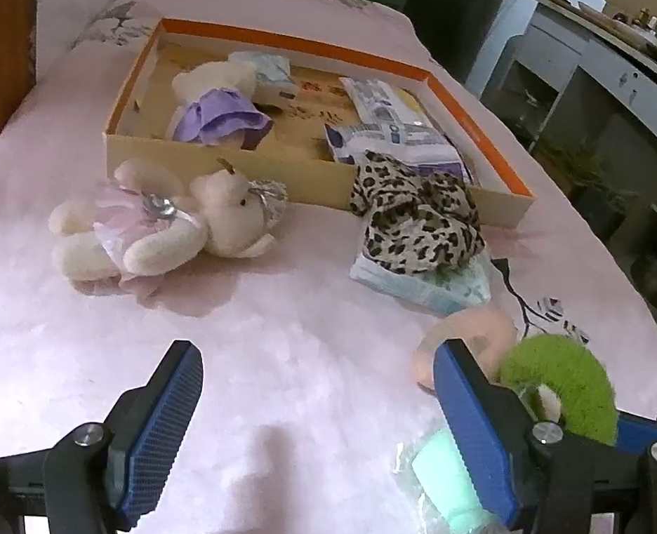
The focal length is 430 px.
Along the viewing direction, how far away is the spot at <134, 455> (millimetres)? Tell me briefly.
Roughly 70 mm from the viewpoint.
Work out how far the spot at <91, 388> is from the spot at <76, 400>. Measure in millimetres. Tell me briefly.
My estimate is 8 mm.
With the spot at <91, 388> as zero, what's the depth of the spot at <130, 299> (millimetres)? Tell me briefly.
Roughly 33 mm.
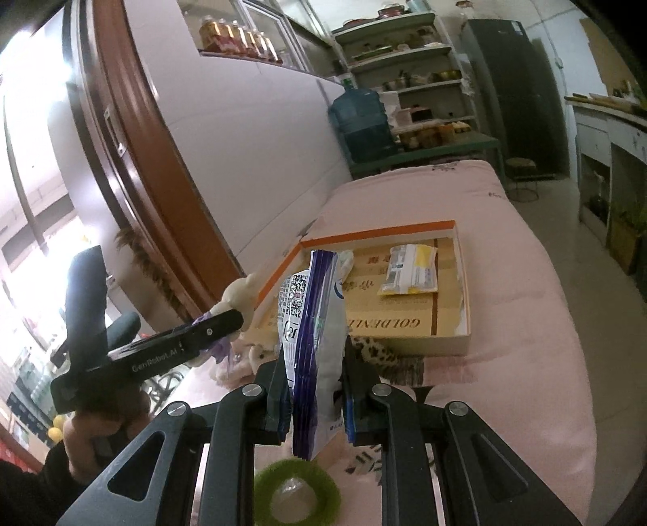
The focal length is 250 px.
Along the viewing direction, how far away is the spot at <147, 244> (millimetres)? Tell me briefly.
Roughly 394 mm from the viewpoint.
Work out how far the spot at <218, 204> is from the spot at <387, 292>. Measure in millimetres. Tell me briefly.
My estimate is 352 mm.
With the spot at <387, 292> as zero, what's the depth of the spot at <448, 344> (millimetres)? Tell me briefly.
Roughly -100 mm.
